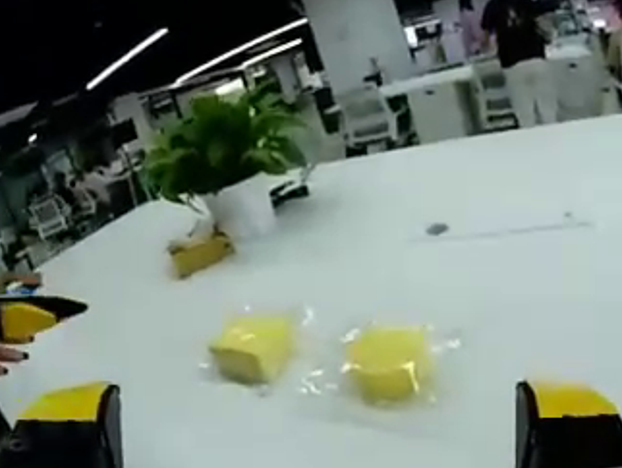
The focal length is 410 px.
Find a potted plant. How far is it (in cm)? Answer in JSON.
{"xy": [213, 157], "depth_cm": 76.5}
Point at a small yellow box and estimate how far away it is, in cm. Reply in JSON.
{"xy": [389, 356], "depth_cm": 34.5}
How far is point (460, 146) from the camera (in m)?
1.070
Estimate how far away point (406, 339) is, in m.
0.359
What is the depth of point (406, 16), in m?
5.577
